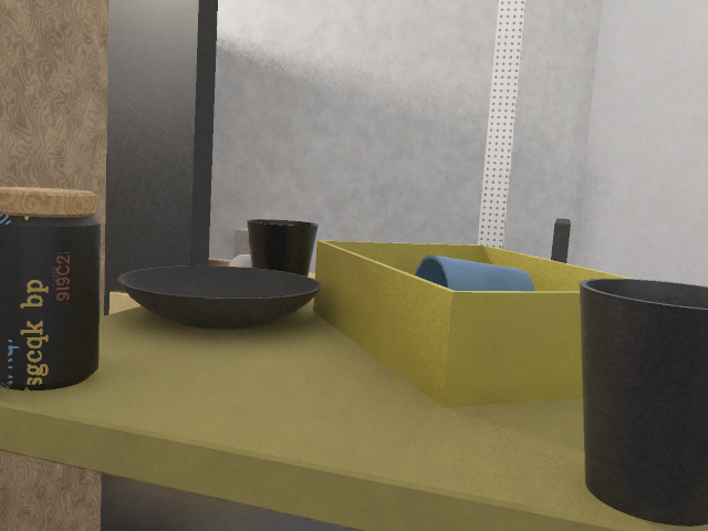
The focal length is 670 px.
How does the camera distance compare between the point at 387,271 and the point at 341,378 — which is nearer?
the point at 341,378

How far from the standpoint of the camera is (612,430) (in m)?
0.301

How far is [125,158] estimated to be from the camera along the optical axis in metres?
2.223

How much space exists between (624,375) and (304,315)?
425 millimetres

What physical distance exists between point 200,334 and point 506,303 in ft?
0.898

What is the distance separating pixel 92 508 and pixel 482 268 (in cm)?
87.8

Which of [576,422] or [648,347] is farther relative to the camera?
[576,422]

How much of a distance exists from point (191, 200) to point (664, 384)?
2.010 m

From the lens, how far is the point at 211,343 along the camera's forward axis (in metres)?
0.551

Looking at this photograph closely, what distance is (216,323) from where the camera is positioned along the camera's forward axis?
1.894 ft

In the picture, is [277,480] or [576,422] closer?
[277,480]

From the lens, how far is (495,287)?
1.931 ft

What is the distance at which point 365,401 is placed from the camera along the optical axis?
1.421 feet

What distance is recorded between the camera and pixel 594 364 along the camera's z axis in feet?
1.007

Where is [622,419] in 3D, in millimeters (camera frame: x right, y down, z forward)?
(118, 68, 296)

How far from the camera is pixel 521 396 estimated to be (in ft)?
1.474

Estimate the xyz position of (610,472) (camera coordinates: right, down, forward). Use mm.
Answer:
(116, 94, 305)
